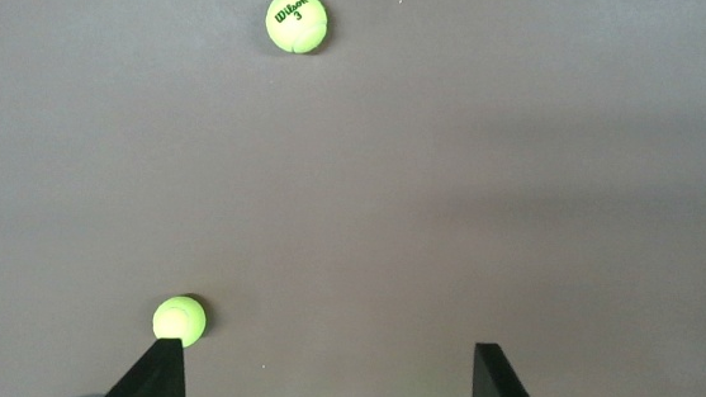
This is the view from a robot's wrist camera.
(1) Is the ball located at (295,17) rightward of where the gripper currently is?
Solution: No.
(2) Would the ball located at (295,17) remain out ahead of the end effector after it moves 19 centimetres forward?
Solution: Yes.
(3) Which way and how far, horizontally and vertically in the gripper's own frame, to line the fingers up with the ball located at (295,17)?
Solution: Left by 6.0 centimetres, then up by 21.1 centimetres.
